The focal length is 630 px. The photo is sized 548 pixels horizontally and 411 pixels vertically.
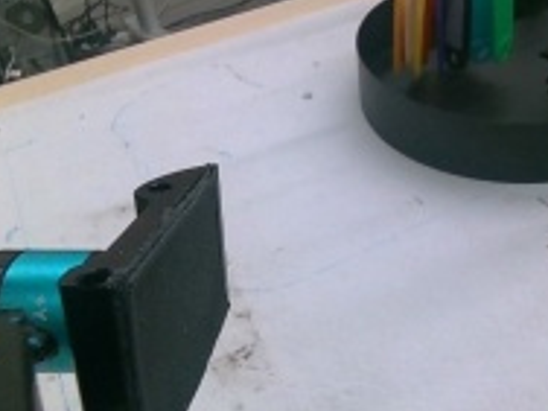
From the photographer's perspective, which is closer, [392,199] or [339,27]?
[392,199]

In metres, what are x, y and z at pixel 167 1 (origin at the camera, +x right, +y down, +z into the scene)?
(-0.336, -0.662, 2.120)

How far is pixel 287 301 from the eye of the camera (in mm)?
225

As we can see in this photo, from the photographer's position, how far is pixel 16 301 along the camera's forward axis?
84mm

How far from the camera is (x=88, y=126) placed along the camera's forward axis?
1.120ft

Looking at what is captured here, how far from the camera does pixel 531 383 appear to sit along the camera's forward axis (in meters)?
0.181

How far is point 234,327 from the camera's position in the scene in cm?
22.0

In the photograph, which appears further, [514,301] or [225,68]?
[225,68]

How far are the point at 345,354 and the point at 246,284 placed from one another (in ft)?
0.162

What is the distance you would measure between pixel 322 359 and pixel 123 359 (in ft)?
0.443

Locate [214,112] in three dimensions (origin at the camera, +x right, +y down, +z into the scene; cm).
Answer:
(-2.9, -4.8, 33.2)

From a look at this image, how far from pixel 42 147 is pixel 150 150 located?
2.29 inches

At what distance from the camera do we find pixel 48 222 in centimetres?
28.5

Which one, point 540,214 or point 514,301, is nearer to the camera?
point 514,301

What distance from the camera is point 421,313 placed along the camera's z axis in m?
0.209

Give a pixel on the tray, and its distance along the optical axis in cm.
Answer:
(508, 150), 23.9 cm

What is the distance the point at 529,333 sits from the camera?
0.194 m

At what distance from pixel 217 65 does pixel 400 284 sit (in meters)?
0.200
